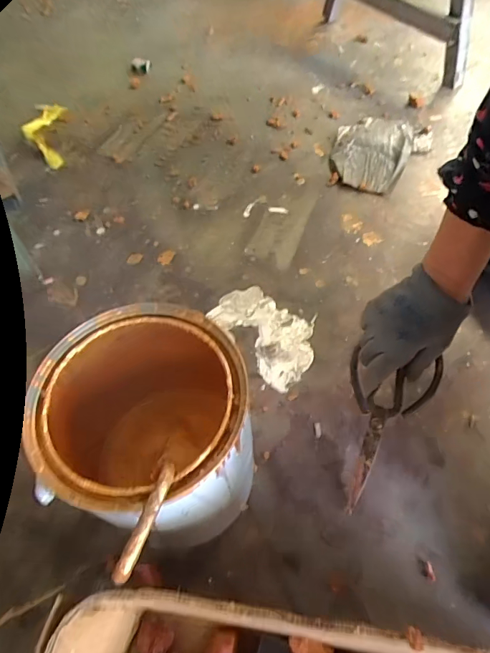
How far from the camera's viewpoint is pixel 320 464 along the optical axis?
1.596ft

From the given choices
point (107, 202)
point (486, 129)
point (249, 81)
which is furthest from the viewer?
point (249, 81)

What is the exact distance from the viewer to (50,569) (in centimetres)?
43.9

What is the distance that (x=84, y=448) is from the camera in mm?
444

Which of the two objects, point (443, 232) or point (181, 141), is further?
point (181, 141)

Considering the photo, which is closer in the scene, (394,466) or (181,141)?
(394,466)

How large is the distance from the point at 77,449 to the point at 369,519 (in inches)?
12.45

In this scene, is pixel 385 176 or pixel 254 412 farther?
pixel 385 176

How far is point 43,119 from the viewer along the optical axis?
94.6cm

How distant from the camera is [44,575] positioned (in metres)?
0.437

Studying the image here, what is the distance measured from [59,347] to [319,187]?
58.2 cm

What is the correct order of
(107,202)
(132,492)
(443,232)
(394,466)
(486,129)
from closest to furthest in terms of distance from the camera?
1. (132,492)
2. (486,129)
3. (443,232)
4. (394,466)
5. (107,202)

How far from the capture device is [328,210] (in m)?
0.731

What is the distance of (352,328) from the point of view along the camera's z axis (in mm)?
589

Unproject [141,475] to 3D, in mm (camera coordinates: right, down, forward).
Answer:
(-110, 159, 450)

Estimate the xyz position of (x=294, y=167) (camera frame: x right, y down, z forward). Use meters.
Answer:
(0.095, -0.303, 0.806)

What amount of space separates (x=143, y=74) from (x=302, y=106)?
0.449 m

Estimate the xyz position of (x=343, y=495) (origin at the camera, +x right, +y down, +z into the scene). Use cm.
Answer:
(10.9, 18.7, 46.6)

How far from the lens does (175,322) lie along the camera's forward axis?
35.9 cm

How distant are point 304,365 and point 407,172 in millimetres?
454

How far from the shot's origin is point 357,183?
76.1cm

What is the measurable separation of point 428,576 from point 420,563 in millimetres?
12

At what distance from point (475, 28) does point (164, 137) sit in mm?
909
